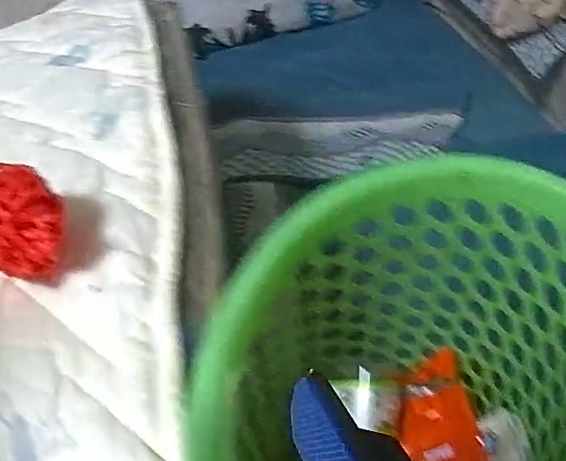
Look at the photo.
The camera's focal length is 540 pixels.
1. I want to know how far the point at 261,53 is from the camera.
Approximately 1.04 meters
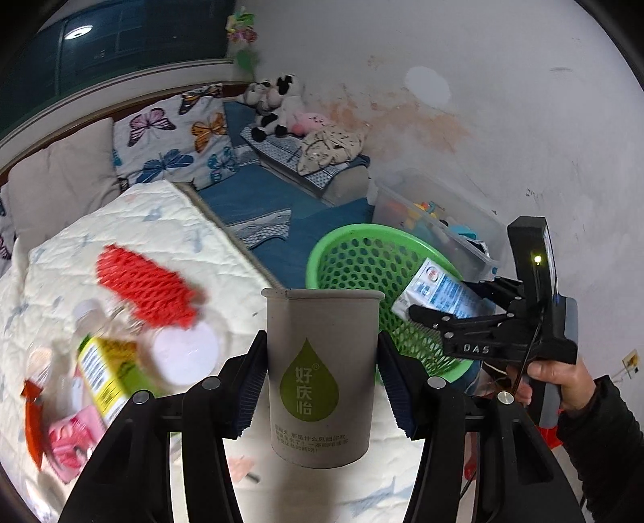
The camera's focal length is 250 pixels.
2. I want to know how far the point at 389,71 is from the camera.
Approximately 0.70 meters
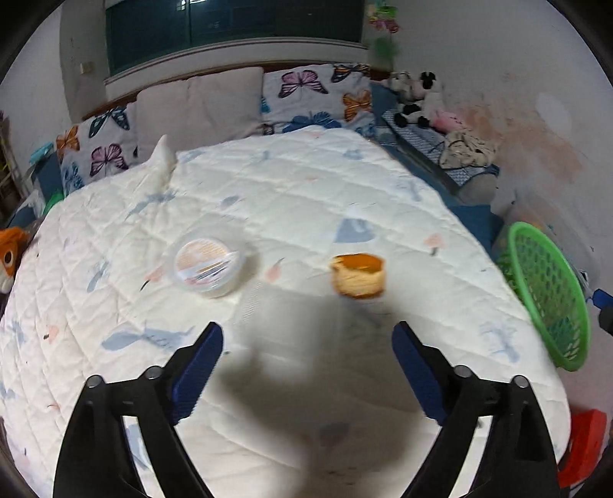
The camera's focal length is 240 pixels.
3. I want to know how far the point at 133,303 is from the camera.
Approximately 0.18 meters
